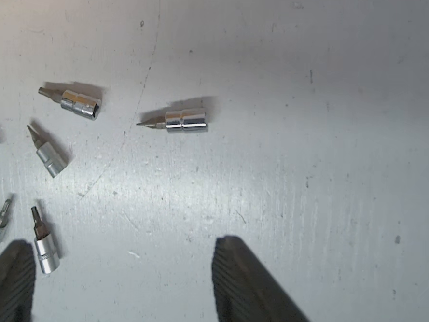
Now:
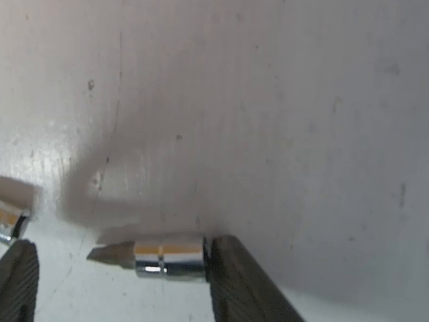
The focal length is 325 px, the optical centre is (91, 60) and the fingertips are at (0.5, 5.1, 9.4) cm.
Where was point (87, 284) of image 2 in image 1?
[133, 152]
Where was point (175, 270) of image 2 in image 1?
[191, 124]
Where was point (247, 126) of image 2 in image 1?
[228, 42]
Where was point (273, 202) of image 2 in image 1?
[243, 86]
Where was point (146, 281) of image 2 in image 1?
[171, 138]
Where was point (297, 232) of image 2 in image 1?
[257, 104]
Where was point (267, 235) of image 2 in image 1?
[241, 107]
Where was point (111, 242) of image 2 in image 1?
[150, 118]
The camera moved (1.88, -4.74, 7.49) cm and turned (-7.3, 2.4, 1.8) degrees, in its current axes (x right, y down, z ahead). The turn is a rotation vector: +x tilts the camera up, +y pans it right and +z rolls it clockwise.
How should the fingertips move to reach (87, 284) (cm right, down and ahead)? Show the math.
Same point in image 1: (133, 152)
Lens distortion: small
With the camera's turn undone = (133, 152) rotated by (7.3, -2.4, -1.8) degrees = (120, 107)
Disparity in y = 107 - 284 = -177 px
Pixels from centre = 107 - 60 = 47 px
Depth = (focal length * move down - pixels from centre * move ahead) / disparity = (325 * (-4.74) - 47 * 7.49) / (-177) = (-1540.5 - 352.03) / (-177) = -1892.53 / (-177) = 10.7 cm
Right of the camera ≈ -0.2 cm
Down from the camera ≈ 6.9 cm
From the fingertips = (right, down, depth) - fingertips = (-0.2, 6.9, 10.7) - (0.5, 5.1, 9.4) = (-0.7, 1.8, 1.3) cm
Is that point where the fingertips would close? no
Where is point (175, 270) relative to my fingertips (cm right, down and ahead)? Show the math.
Same point in image 1: (191, 124)
Lens distortion: small
With the camera's turn undone = (191, 124) rotated by (7.3, -2.4, -1.8) degrees = (176, 78)
Disparity in y = 78 - 270 = -192 px
Pixels from centre = 78 - 60 = 18 px
Depth = (focal length * move down - pixels from centre * move ahead) / disparity = (325 * (-4.74) - 18 * 7.49) / (-192) = (-1540.5 - 134.82) / (-192) = -1675.32 / (-192) = 8.7 cm
Right of the camera ≈ 2.2 cm
Down from the camera ≈ 5.3 cm
From the fingertips = (right, down, depth) - fingertips = (2.2, 5.3, 8.7) - (0.5, 5.1, 9.4) = (1.7, 0.2, -0.7) cm
Is that point where the fingertips would close? yes
